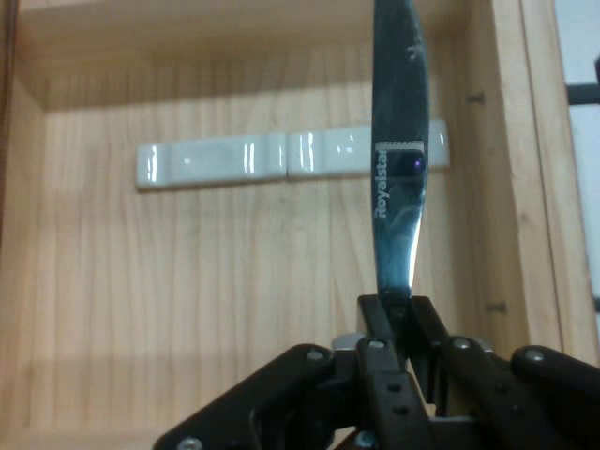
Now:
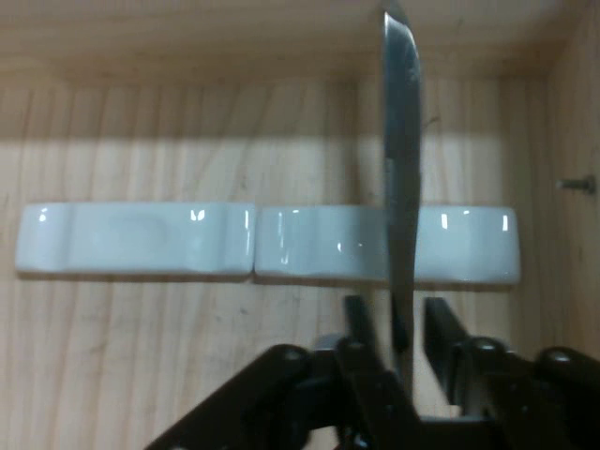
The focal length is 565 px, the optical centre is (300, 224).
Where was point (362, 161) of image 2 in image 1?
[350, 99]
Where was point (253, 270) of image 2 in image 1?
[287, 173]
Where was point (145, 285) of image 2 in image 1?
[219, 190]
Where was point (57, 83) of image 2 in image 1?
[145, 64]
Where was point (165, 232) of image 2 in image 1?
[229, 155]
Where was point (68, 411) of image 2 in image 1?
[182, 268]
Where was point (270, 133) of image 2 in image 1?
[289, 86]
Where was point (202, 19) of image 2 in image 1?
[244, 17]
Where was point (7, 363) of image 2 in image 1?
[139, 245]
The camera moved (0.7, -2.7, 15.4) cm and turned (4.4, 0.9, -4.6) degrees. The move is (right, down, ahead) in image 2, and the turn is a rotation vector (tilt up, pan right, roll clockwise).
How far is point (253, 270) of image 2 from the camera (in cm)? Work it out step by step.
Same point in image 1: (287, 173)
Lens distortion: small
Without the rotation = (287, 173) rotated by (-4.4, -0.9, 4.6) degrees = (281, 215)
Shift in y = 215 - 270 = -55 px
Pixels from centre = 215 - 224 = -9 px
Depth = (focal length * move down - pixels from centre * move ahead) / shift = (565 * (-2.7) - (-9) * 15.4) / (-55) = (-1525.5 - (-138.6)) / (-55) = -1386.9 / (-55) = 25.2 cm
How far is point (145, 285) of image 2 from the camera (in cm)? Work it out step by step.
Same point in image 1: (219, 190)
Lens distortion: small
Without the rotation = (219, 190) rotated by (-4.4, -0.9, 4.6) degrees = (211, 227)
Shift in x = 211 - 145 = 66 px
Pixels from centre = 211 - 300 = -89 px
Depth = (focal length * move right - pixels from centre * move ahead) / shift = (565 * 0.7 - (-89) * 15.4) / 66 = (395.5 - (-1370.6)) / 66 = 1766.1 / 66 = 26.8 cm
